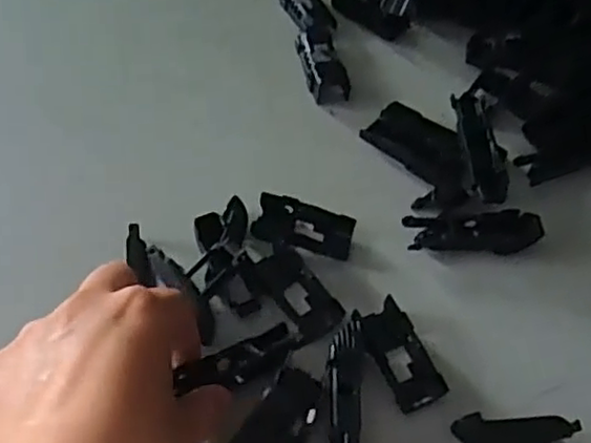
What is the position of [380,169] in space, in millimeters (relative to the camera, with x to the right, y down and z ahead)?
(49, -30, 413)

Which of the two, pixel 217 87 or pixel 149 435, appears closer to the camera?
pixel 149 435

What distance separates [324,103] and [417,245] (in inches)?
4.56

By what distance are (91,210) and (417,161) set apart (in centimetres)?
19.0

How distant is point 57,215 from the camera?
0.399m

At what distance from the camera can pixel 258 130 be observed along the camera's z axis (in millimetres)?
436

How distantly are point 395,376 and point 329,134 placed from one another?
0.155 metres

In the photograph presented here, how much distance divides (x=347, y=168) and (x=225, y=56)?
12.6cm

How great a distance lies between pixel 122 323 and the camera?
247 mm

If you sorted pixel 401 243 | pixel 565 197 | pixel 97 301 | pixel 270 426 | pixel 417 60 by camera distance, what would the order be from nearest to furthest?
1. pixel 97 301
2. pixel 270 426
3. pixel 401 243
4. pixel 565 197
5. pixel 417 60

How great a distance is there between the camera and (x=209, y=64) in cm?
47.0

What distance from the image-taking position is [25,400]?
0.230m

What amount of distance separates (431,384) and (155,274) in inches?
5.52

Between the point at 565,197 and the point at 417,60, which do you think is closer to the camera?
the point at 565,197

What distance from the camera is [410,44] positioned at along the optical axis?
483mm

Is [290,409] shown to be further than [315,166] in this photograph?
No

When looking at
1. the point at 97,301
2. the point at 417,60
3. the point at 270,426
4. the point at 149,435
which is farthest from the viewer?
the point at 417,60

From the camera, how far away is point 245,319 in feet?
1.146

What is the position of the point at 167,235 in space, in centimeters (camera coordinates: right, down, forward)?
(-6.8, 0.7, 37.1)

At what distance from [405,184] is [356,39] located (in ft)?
0.408

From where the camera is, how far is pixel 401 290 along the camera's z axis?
371 mm

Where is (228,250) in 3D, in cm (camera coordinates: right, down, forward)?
(-3.3, 1.4, 34.9)

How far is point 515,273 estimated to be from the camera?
38.8cm
